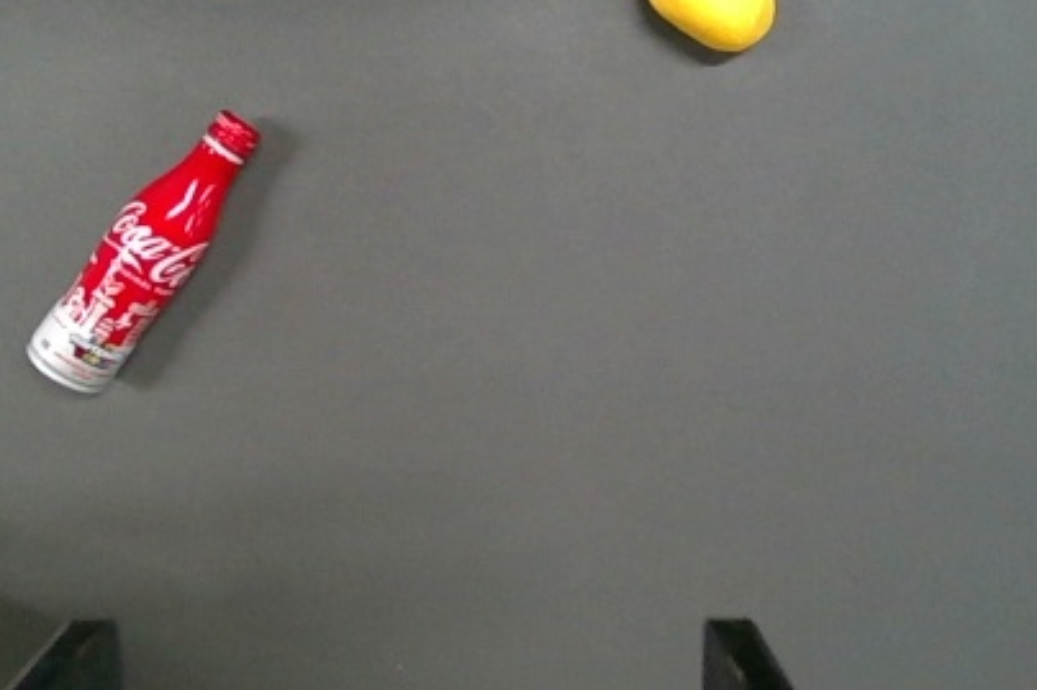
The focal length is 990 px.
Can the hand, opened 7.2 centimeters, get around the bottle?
Yes.
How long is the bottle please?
18.3 centimeters.
